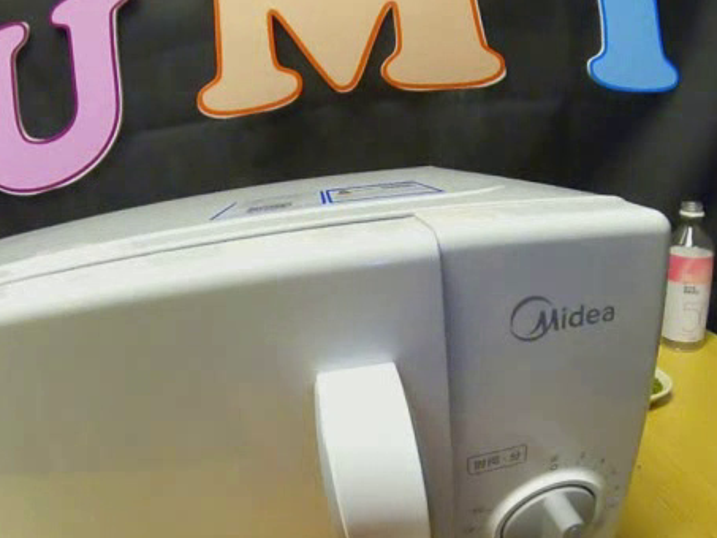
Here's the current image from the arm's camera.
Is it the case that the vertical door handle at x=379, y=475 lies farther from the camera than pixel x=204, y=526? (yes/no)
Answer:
no
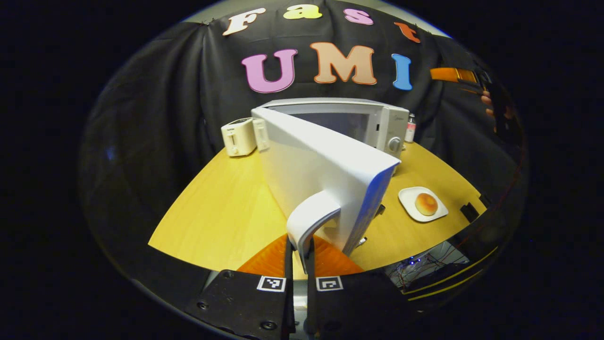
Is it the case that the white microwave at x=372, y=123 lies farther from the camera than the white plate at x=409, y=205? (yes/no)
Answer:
yes
